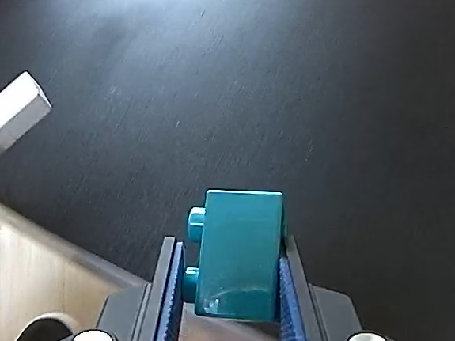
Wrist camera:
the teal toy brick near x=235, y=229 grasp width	1.9 cm
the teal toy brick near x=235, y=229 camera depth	11.5 cm
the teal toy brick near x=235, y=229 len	3.1 cm
